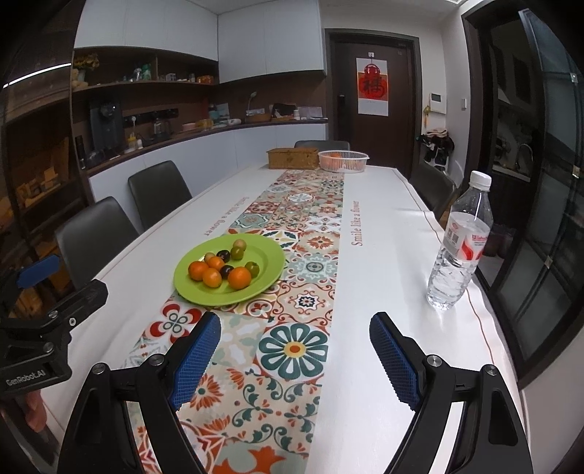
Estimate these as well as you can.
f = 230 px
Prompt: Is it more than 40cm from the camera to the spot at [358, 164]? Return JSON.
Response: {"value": true}

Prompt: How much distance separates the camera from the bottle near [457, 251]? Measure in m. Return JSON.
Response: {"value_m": 0.251}

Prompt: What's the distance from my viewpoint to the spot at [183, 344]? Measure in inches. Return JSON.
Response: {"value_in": 3.1}

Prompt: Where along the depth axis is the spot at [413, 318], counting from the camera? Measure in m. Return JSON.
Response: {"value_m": 0.305}

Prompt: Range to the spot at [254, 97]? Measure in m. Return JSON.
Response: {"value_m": 1.936}

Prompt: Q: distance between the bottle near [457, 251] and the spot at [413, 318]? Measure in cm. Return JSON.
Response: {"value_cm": 12.4}

